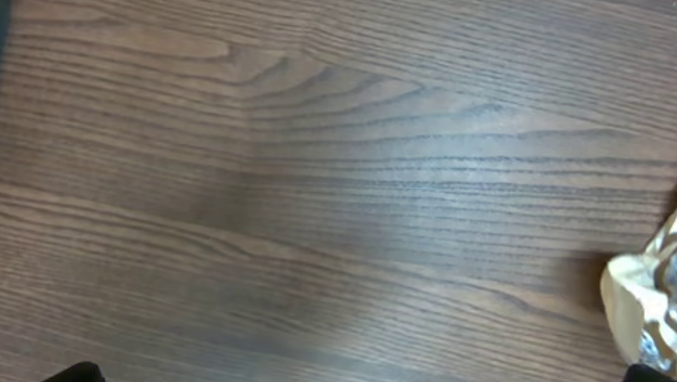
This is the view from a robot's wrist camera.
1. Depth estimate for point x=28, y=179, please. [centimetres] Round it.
approx. 33 centimetres
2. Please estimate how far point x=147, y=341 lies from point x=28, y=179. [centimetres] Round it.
approx. 14 centimetres
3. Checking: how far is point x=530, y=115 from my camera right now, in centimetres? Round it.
approx. 33 centimetres
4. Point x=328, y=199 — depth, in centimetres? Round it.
approx. 33 centimetres
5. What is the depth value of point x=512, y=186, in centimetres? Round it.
approx. 33 centimetres
